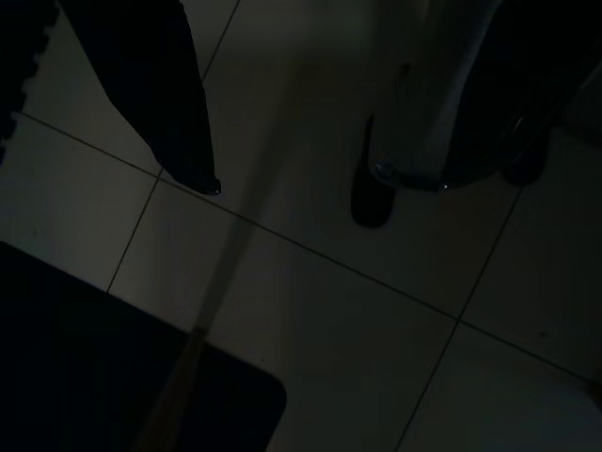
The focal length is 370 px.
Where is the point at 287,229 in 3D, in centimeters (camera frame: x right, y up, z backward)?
(-2.4, 0.5, -65.5)

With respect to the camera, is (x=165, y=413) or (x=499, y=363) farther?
(x=499, y=363)

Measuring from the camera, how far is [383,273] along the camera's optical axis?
64.4 centimetres

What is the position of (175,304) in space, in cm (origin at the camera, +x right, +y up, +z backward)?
(-22.8, -13.1, -67.7)

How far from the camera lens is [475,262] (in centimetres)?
63.0

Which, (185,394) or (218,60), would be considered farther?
(218,60)

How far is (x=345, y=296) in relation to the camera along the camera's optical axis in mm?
651

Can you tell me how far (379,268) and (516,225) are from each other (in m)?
0.241

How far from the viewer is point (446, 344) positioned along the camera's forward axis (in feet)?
2.101

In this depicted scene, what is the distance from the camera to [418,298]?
641mm

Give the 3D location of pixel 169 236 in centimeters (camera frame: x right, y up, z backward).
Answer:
(-23.8, -0.8, -67.6)

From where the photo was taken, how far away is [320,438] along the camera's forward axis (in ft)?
2.187

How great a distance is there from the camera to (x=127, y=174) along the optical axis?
684mm

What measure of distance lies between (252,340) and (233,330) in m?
0.038

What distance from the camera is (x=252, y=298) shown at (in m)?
0.664

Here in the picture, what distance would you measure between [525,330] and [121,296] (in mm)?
716

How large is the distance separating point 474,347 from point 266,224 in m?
0.417

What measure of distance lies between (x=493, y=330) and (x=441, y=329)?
0.087 meters

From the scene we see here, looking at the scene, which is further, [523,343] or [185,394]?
[523,343]

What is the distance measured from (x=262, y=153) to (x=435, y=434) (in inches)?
22.73

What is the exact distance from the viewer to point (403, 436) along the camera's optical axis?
655 millimetres
